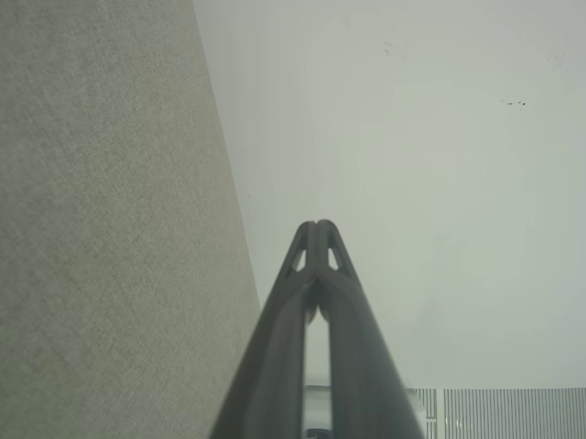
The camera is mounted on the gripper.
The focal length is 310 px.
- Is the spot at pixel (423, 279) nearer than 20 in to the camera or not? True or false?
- False.
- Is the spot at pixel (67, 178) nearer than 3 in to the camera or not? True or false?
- False.
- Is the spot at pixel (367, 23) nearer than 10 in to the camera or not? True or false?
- False.
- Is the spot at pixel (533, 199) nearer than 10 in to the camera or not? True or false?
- False.
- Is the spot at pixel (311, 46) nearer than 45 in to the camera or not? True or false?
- True.
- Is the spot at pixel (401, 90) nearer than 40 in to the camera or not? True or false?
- True.
